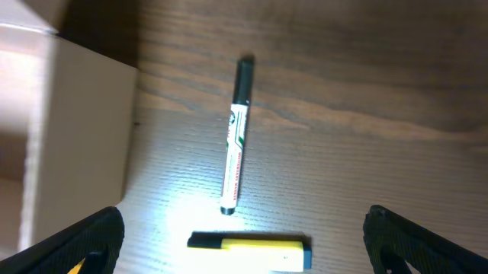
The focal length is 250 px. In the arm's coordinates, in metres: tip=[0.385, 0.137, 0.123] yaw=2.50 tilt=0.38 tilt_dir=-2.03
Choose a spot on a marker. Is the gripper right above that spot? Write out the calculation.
Marker: pixel (239, 106)
Going straight down, the gripper lands at: (253, 165)
Error right in the picture ~ -0.012 m
Error up in the picture ~ 0.052 m
Picture right, in the arm's axes = (cos(yaw), sin(yaw)) = (cos(2.50), sin(2.50)) = (-0.801, 0.598)
Picture up, in the arm's axes = (-sin(yaw), cos(yaw)) = (-0.598, -0.801)
Move = error right * picture right + error up * picture up = -0.012 * (-0.801, 0.598) + 0.052 * (-0.598, -0.801) = (-0.021, -0.049) m
New position = tip + move = (0.385, 0.137) + (-0.021, -0.049) = (0.364, 0.088) m
Distance to move = sqrt((-0.021)**2 + (-0.049)**2) = 0.053 m
Lined up (within 0.02 m)? 0.053 >= 0.02, so no
